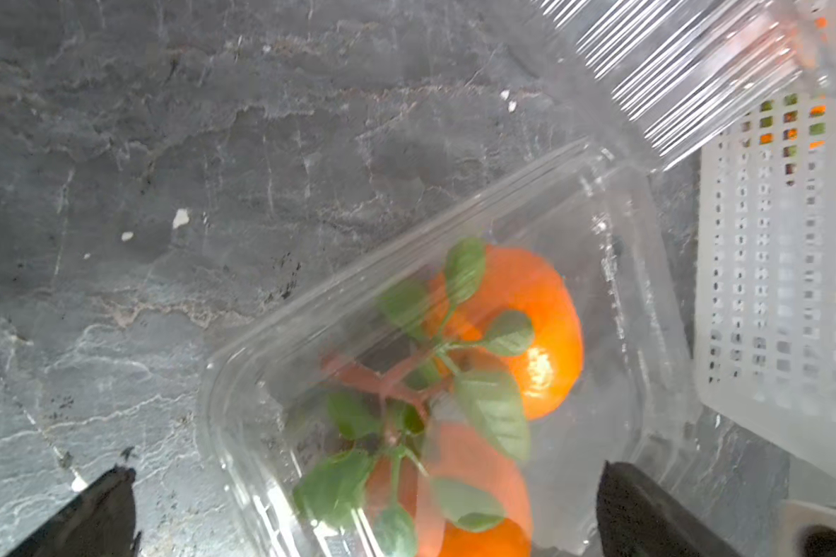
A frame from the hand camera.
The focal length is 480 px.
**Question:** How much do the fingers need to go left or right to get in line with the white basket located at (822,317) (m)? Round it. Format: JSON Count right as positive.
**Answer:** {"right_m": 0.26}

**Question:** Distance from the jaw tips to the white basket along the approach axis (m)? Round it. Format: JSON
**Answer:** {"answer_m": 0.16}

